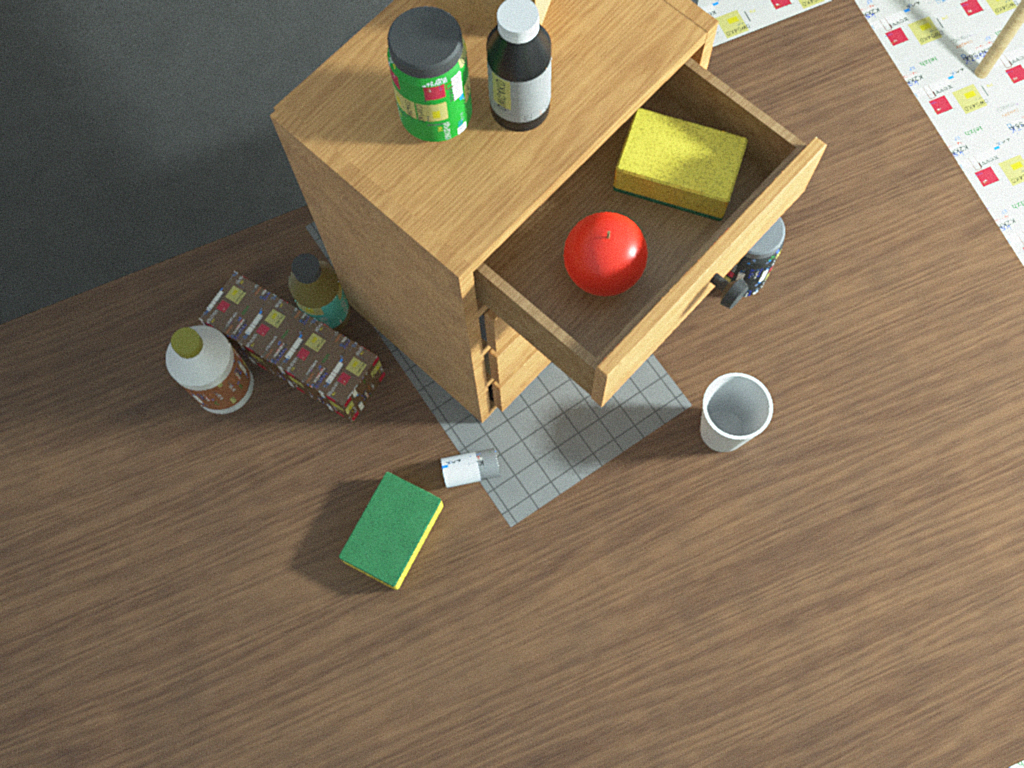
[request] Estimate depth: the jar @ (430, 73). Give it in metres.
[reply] 0.80 meters
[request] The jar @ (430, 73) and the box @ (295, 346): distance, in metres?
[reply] 0.48 meters
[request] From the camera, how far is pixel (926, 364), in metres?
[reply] 1.26 meters
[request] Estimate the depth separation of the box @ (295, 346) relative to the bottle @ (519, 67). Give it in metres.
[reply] 0.40 meters
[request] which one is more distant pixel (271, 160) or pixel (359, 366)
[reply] Pixel (271, 160)
